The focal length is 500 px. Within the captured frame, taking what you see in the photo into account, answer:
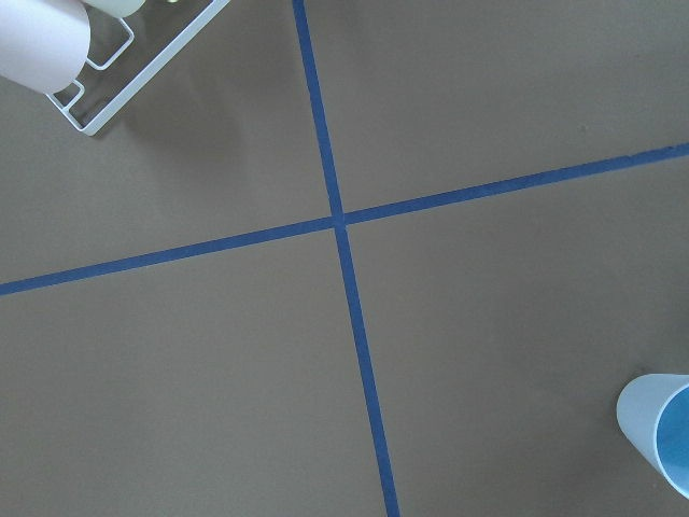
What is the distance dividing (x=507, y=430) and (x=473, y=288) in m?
0.113

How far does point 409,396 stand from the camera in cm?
40.0

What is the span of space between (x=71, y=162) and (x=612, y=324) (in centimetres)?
47.5

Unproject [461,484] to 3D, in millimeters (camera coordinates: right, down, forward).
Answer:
(91, 174, 392)

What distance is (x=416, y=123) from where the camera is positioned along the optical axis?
41.2cm

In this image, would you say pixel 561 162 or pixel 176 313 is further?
pixel 176 313

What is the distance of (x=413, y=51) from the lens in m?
0.416

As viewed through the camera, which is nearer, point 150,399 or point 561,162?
point 561,162

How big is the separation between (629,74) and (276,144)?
28.9cm

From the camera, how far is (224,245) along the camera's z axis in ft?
1.396

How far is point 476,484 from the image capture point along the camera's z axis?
39.1 centimetres

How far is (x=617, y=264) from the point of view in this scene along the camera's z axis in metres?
0.387

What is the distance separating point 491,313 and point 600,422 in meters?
0.115

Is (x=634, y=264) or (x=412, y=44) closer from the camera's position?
(x=634, y=264)

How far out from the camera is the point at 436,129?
16.13 inches

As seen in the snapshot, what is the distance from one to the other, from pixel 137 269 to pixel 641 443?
40.7 cm

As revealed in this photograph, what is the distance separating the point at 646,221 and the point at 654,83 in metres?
0.109

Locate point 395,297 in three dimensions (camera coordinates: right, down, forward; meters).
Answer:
(0.041, 0.030, 0.406)

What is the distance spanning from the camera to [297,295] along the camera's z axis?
1.364 feet

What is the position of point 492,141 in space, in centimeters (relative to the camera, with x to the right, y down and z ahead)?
(11.9, -9.7, 40.4)

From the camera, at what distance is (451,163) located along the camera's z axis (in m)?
0.407
